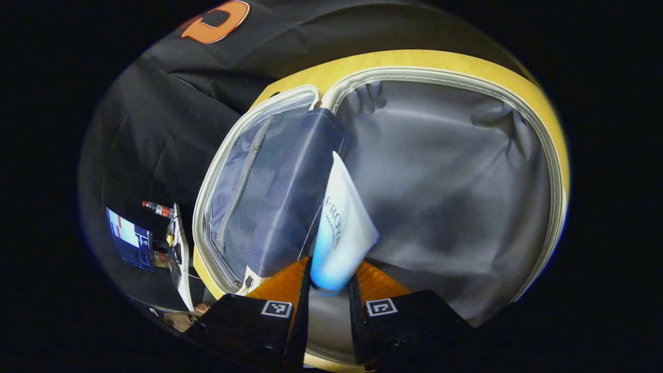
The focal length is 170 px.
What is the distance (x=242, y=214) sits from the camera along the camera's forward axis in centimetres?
18.2

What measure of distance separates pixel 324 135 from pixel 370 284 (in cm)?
12.7

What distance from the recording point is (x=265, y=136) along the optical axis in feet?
0.69

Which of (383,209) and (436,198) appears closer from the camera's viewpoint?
(436,198)

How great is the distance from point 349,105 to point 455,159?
0.385 feet

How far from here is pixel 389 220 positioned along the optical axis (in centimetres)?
12.5

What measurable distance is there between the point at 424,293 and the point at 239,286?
0.17m

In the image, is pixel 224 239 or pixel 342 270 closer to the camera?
pixel 342 270

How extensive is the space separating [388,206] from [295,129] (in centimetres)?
14.1

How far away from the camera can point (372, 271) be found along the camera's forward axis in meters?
0.10

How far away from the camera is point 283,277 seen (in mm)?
91

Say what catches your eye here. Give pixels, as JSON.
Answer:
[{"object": "lit screen", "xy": [128, 237]}]

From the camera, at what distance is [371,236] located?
7.2 centimetres

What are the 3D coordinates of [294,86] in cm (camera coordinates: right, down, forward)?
(-9.4, -30.0, 34.2)

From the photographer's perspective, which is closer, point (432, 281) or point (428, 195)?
point (432, 281)

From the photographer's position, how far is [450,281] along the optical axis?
0.08m

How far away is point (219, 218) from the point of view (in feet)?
0.68

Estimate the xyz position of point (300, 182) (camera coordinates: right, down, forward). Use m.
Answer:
(-0.022, -0.005, 0.117)
